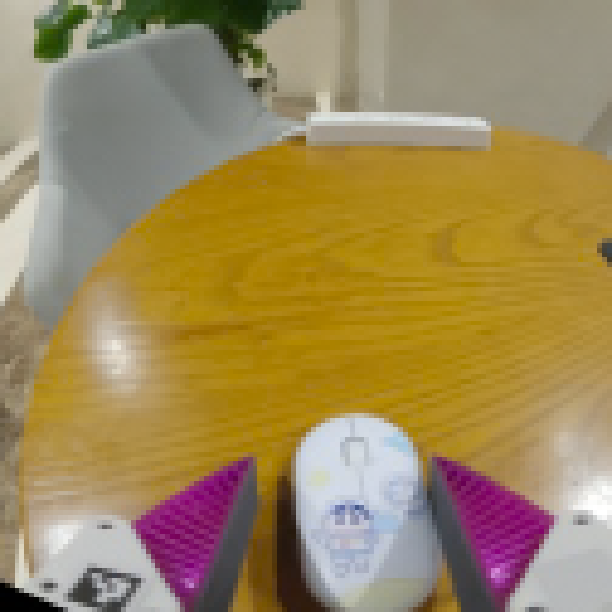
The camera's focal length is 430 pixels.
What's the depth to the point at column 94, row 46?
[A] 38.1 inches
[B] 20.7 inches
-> [A]
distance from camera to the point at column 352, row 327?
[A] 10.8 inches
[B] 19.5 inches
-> [A]
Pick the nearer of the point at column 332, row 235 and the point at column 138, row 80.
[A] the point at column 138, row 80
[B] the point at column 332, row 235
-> [B]
